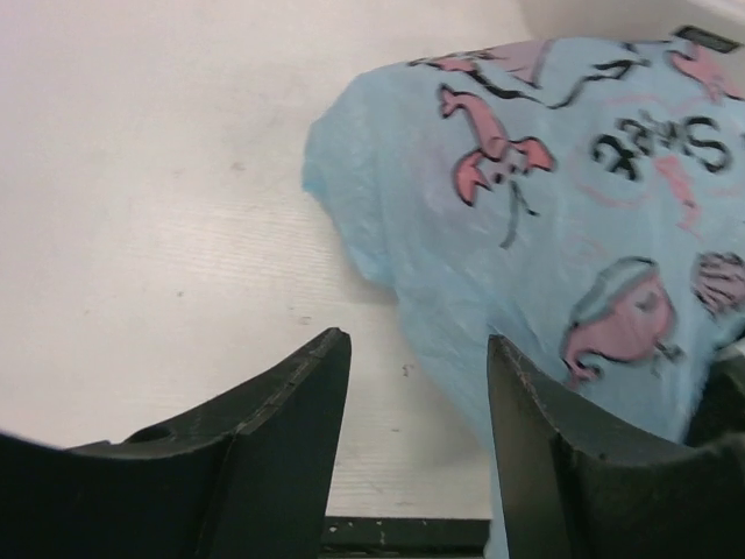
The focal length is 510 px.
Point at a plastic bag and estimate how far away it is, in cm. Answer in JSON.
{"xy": [550, 186], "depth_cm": 23.0}
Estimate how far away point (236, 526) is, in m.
0.068
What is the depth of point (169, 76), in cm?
35.5
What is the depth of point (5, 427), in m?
0.322
